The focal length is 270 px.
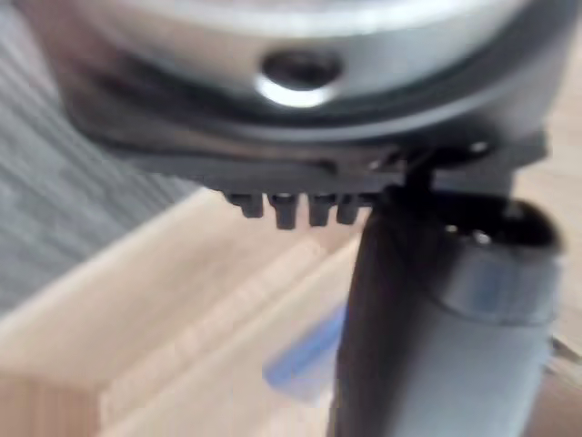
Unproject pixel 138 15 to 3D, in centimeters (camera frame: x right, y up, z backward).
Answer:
(-2.3, 3.0, -3.6)

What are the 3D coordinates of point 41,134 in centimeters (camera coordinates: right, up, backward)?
(-51.9, 20.3, -52.5)

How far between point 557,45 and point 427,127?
2.1 centimetres

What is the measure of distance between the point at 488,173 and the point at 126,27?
60 millimetres

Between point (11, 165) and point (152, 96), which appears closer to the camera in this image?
point (152, 96)

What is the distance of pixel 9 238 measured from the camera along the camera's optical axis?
0.586m

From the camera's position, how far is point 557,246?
0.037 meters

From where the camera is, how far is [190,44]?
0.038m

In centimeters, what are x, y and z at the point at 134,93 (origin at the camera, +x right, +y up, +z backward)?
(-2.7, 2.3, -4.2)

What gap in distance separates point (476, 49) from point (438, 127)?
0.43 inches

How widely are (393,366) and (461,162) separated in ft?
0.124

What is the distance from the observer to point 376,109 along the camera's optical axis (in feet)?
0.138

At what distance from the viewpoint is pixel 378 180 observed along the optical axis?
0.180 feet

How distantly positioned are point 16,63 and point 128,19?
2.260 feet

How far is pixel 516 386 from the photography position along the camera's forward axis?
4.2cm

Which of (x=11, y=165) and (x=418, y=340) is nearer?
(x=418, y=340)

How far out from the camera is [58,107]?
519 millimetres

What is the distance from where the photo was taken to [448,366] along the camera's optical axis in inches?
1.72

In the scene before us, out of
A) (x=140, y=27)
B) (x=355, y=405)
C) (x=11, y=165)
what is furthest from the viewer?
(x=11, y=165)

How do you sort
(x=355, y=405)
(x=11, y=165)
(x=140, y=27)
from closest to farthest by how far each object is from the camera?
1. (x=140, y=27)
2. (x=355, y=405)
3. (x=11, y=165)

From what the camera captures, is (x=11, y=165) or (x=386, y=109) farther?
(x=11, y=165)

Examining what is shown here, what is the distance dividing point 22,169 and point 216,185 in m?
0.734

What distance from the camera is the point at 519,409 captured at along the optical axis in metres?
0.043
